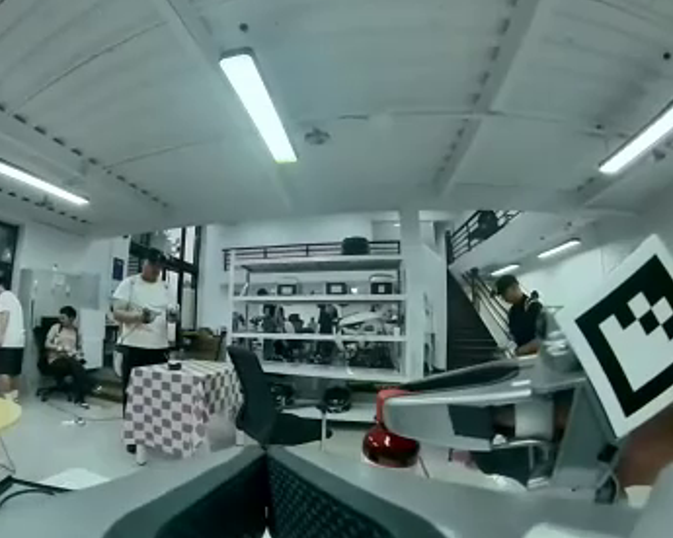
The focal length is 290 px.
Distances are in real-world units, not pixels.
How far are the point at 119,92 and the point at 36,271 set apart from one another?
10.135ft

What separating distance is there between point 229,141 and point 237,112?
744 mm

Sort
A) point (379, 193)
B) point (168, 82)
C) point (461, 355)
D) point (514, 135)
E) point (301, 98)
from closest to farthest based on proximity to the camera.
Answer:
point (168, 82)
point (301, 98)
point (514, 135)
point (379, 193)
point (461, 355)

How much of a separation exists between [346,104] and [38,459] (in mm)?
3786

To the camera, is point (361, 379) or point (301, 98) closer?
point (301, 98)

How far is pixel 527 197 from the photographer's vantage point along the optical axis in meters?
3.889

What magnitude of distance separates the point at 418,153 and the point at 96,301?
17.242ft

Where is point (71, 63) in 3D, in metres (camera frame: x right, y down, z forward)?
(-1.737, -1.561, 1.353)

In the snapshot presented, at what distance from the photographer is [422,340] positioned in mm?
3425

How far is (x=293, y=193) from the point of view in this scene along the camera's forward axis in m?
4.007

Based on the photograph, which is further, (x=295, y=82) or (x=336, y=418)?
(x=336, y=418)

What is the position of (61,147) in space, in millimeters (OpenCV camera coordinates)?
(-2668, -1365, 2104)

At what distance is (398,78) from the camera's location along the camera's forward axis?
6.951ft

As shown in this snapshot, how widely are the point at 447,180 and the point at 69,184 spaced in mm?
4692

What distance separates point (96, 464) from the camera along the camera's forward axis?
4.648 ft

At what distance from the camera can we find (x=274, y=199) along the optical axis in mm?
4104

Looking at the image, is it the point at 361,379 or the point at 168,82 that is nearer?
the point at 168,82

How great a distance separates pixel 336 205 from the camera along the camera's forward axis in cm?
408.2

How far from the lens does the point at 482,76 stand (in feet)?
6.746

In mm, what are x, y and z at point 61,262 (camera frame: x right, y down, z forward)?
(-4293, -242, 3432)

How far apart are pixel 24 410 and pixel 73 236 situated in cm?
299.3

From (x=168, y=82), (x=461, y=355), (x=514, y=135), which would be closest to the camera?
(x=168, y=82)

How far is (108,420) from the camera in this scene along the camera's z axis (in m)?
2.306
